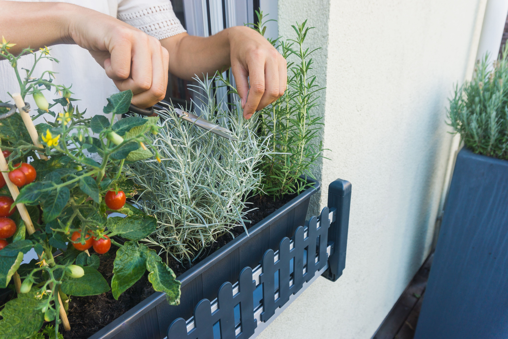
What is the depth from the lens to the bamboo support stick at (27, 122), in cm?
26.8
